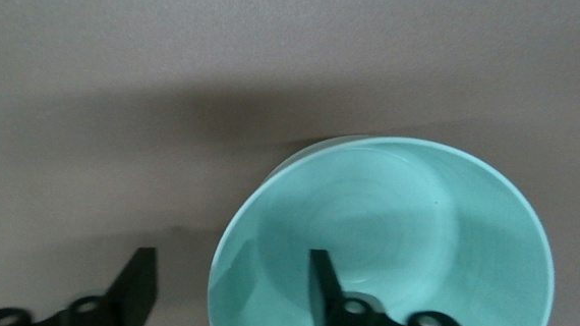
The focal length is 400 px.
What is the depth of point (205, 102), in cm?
16.5
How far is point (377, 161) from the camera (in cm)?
16.8
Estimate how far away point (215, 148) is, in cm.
17.0
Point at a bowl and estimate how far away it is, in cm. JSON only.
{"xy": [406, 225], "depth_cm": 17.6}
